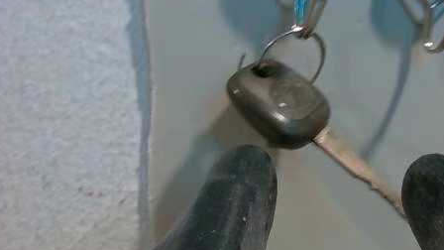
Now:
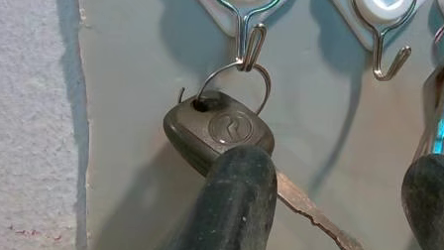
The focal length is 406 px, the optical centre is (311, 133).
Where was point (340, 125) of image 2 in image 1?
[389, 98]
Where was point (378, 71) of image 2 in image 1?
[428, 44]
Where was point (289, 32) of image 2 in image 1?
[343, 2]
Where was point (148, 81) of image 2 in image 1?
[207, 49]
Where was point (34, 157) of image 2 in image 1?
[101, 121]
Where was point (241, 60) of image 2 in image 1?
[300, 27]
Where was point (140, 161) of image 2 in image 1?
[199, 128]
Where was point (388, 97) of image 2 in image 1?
[437, 71]
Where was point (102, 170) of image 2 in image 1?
[164, 136]
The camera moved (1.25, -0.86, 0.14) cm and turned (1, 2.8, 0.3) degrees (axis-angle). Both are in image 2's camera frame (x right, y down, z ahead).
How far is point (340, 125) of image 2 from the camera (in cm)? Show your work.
Match in image 1: (389, 98)
Lens distortion: small
With the camera's turn undone = (389, 98) rotated by (-1, -2.8, -0.3) degrees = (368, 105)
Disparity in x = 368 − 340 = 28 px
Pixels from centre = 368 − 311 = 57 px
Depth = (focal length × move right − pixels from centre × move ahead) / disparity = (406 × 1.25 − 57 × 0.14) / 28 = (507.5 − 7.98) / 28 = 499.52 / 28 = 17.8 cm
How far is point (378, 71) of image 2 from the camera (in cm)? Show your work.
Match in image 1: (428, 44)
Lens distortion: small
With the camera's turn undone = (428, 44) rotated by (-1, -2.8, -0.3) degrees = (406, 52)
Disparity in x = 406 − 378 = 28 px
Pixels from centre = 406 − 311 = 95 px
Depth = (focal length × move right − pixels from centre × move ahead) / disparity = (406 × 1.25 − 95 × 0.14) / 28 = (507.5 − 13.3) / 28 = 494.2 / 28 = 17.6 cm
